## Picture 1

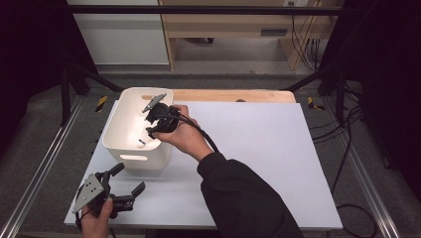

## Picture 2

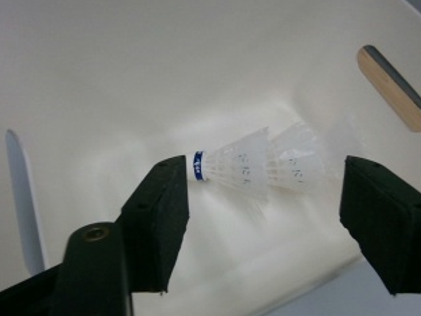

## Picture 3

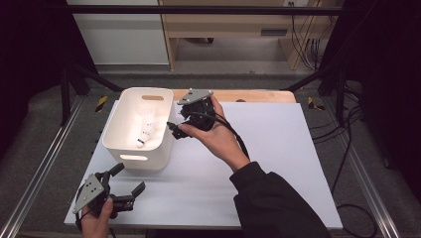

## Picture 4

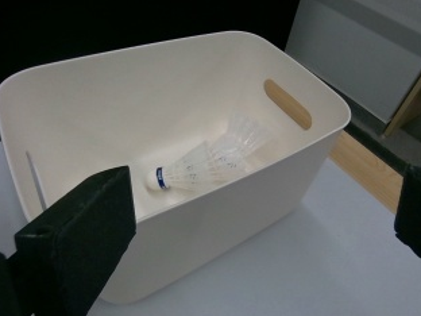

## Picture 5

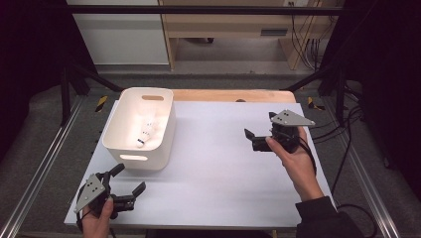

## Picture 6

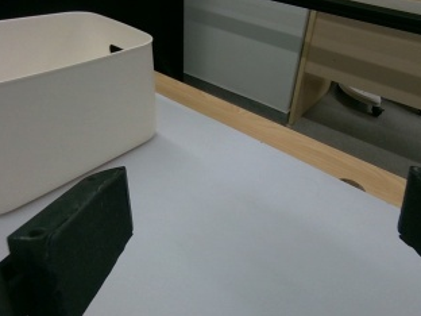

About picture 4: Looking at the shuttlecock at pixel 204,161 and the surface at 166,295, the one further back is the shuttlecock at pixel 204,161.
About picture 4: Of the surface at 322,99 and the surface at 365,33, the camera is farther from the surface at 365,33.
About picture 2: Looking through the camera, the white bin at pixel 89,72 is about 21 centimeters away.
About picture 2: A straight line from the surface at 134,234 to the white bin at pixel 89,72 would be 17 centimeters long.
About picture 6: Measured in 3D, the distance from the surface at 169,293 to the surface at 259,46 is 143 centimeters.
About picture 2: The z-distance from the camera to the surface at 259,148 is 23 centimeters.
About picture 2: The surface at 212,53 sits 24 centimeters from the camera.
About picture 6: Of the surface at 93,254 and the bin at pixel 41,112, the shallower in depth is the surface at 93,254.
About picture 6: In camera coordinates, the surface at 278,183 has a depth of 39 centimeters.
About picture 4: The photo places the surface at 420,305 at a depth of 28 centimeters.
